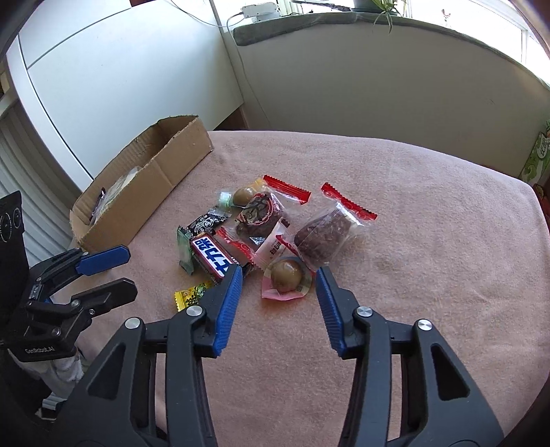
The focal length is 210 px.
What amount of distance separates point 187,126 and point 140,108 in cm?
30.2

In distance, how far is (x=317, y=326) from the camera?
142mm

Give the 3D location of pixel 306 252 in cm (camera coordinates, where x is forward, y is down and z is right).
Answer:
(16.2, 2.8, 2.3)

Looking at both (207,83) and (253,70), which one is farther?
(253,70)

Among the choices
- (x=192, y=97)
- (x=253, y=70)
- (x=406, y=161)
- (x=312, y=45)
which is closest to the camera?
(x=406, y=161)

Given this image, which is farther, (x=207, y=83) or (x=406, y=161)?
(x=207, y=83)

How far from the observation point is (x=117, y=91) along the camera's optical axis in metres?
0.33

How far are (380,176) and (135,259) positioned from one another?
31.0 centimetres

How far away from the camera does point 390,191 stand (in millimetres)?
200

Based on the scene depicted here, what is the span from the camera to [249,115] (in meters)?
0.80

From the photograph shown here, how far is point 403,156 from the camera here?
0.23 m

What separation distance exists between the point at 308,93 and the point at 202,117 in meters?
0.36

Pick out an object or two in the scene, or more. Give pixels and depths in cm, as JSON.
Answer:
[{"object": "white cabinet", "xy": [120, 86], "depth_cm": 33.0}, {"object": "pink-wrapped egg packet", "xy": [285, 279], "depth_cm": 16.3}, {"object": "black packet", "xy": [206, 221], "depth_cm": 22.2}]

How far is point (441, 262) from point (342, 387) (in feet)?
0.43

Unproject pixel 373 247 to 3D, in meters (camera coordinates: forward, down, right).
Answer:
(0.169, 0.027, 0.084)

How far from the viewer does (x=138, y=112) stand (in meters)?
0.41

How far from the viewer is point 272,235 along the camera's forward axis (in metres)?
0.18

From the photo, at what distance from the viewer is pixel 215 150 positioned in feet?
1.05
